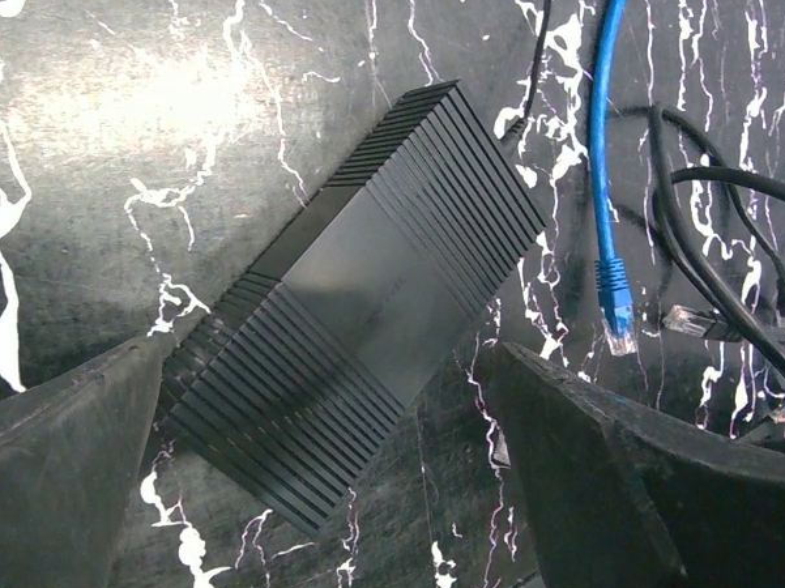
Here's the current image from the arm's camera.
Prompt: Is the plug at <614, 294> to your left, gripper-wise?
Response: No.

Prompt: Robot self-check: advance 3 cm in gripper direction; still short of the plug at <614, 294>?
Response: Yes.

